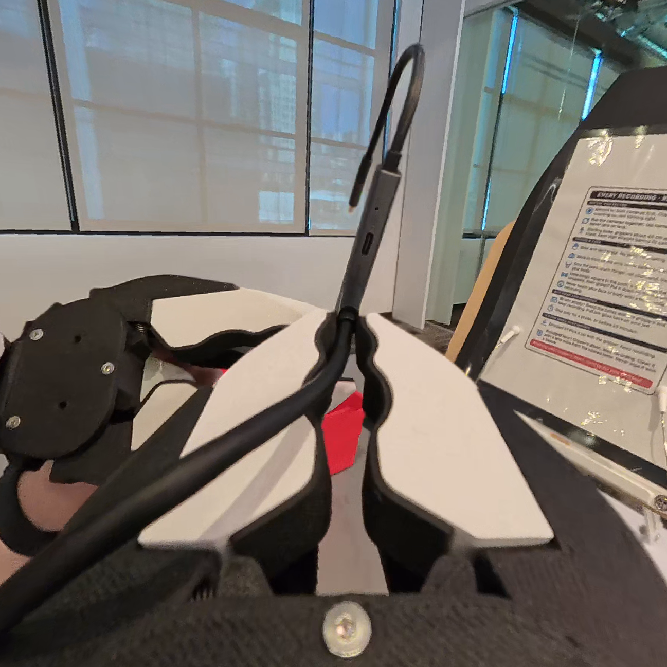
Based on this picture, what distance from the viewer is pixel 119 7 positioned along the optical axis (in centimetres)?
237.5

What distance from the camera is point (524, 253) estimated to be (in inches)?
18.27

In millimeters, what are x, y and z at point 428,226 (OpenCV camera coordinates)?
(812, -891, 3472)

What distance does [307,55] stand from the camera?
9.759 ft

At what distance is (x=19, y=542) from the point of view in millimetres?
237

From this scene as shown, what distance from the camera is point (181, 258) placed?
9.339ft

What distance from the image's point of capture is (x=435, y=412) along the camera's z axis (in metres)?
0.09

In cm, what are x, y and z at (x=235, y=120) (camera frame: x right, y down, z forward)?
(-64.3, -142.6, 285.0)

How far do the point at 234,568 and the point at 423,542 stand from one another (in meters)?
0.03

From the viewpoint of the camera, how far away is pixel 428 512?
0.218 feet

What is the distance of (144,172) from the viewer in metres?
2.65

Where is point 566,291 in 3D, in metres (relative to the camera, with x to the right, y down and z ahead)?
(0.243, -0.042, 0.418)

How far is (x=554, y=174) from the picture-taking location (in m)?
0.45

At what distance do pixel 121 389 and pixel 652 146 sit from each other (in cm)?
48.2

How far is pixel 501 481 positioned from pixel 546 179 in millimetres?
488
